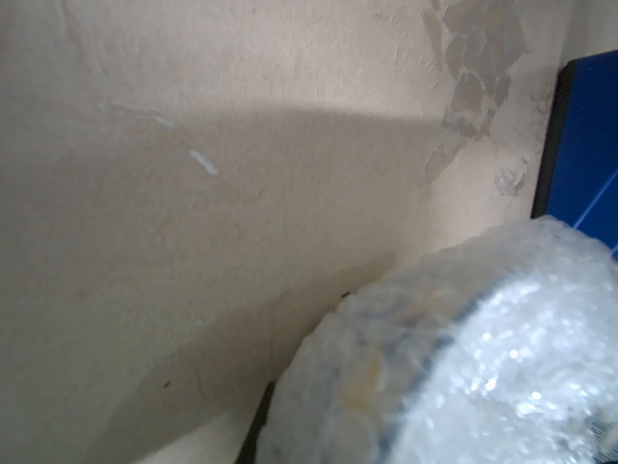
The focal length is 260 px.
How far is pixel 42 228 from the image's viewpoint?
0.06 metres

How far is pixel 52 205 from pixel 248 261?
50 millimetres

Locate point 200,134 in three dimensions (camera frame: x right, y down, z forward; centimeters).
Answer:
(-3.0, -2.6, 7.2)

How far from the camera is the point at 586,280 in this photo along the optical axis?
0.259 feet

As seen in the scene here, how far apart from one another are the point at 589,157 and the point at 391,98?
0.18 m

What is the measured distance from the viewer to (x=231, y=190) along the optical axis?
0.08 metres

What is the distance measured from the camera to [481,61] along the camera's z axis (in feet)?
0.43

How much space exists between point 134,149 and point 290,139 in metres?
0.04

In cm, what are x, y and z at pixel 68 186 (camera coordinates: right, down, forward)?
(-5.7, -1.0, 6.0)

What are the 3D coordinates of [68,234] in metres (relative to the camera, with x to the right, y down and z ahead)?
(-0.058, 0.001, 0.062)

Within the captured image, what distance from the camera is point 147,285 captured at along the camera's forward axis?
2.87 inches

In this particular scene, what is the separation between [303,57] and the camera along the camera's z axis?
8.2 cm

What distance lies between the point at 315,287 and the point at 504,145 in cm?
14.9

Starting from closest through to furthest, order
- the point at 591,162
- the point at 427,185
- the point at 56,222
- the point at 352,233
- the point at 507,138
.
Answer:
the point at 56,222 → the point at 352,233 → the point at 427,185 → the point at 507,138 → the point at 591,162

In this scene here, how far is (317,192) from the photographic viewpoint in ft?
0.31

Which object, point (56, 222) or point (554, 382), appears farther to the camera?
point (554, 382)

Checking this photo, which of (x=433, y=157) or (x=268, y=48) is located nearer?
(x=268, y=48)

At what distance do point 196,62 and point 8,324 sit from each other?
75 millimetres

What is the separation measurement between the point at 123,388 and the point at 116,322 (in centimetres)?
2.0

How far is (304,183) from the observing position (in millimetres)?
92

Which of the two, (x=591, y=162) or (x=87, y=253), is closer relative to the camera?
(x=87, y=253)

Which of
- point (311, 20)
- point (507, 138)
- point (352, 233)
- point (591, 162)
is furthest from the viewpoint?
point (591, 162)

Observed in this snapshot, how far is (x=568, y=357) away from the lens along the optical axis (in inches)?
3.21
